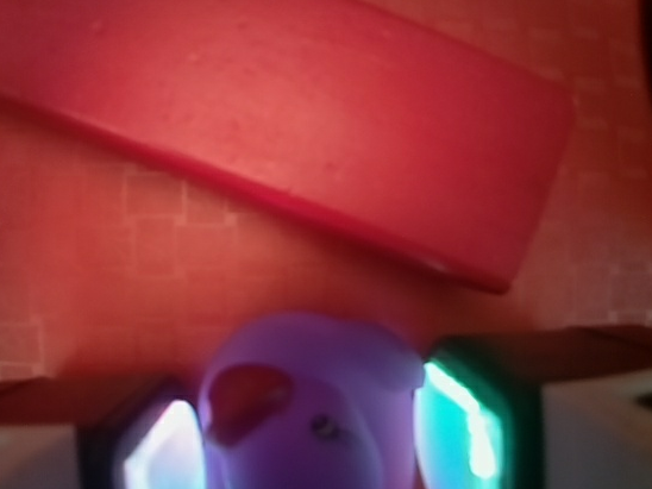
Prompt: Tell me the distance from the viewpoint to point 555,31. Round it.
Response: Maybe 0.07 meters.

Prompt: Range to point 624,261? Round it.
Response: 0.07 meters, roughly.

Prompt: How far away does point 164,63 sit from the point where this was shot? Round it.
Response: Somewhere near 0.05 meters.

